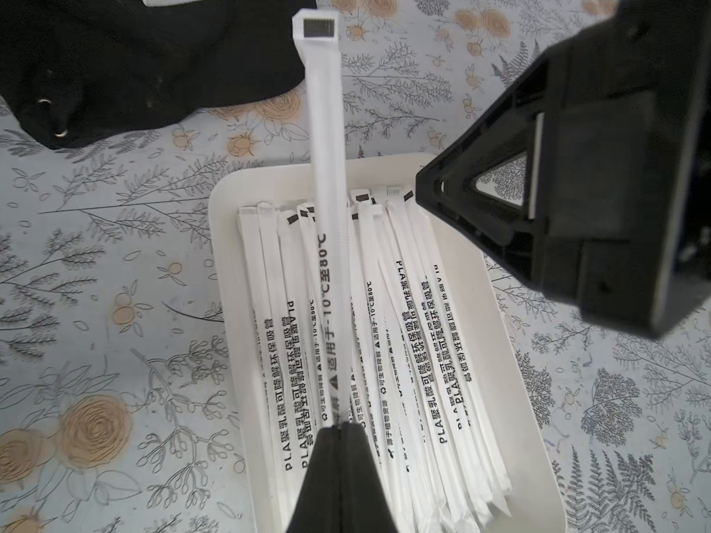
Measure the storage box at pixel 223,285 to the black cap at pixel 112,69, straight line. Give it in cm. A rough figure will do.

16 centimetres

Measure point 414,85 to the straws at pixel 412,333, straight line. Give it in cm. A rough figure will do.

23 centimetres

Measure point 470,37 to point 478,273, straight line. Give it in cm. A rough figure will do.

27 centimetres

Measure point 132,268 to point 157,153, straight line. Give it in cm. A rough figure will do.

8 centimetres

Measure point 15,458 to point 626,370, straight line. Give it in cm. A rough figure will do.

46 centimetres

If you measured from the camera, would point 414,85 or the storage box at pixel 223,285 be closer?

The storage box at pixel 223,285

